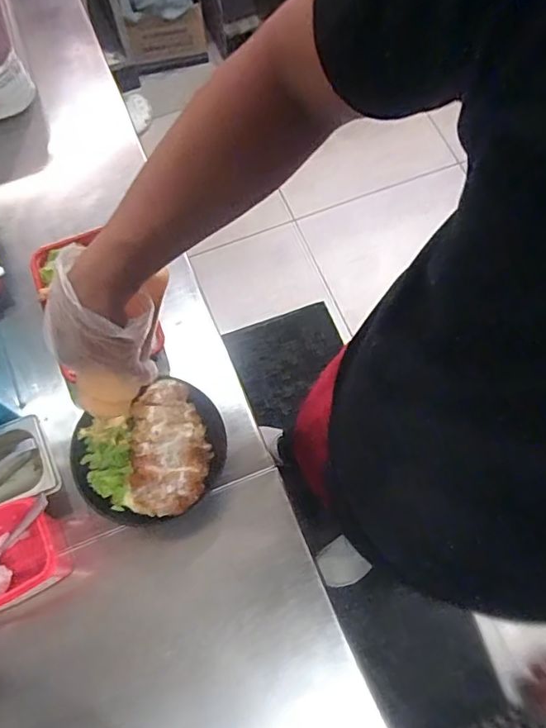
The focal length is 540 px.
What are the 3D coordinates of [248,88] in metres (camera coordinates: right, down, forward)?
(-0.018, -0.196, 0.418)

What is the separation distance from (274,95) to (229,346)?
1307mm

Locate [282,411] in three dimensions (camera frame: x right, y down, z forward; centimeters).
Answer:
(2.6, 16.1, 154.9)

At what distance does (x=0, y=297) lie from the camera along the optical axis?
80.7cm

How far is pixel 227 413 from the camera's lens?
28.23 inches

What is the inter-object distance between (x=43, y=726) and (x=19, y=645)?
4.31 inches

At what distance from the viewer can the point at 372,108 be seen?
14.14 inches

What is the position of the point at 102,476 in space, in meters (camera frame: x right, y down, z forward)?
(-0.201, 0.141, 0.621)

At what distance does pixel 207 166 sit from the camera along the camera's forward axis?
448mm

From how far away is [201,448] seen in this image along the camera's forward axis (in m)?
0.65

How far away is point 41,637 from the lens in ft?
2.21

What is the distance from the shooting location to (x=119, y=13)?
198.2 centimetres

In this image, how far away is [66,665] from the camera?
66.4cm

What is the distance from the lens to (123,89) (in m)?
2.29
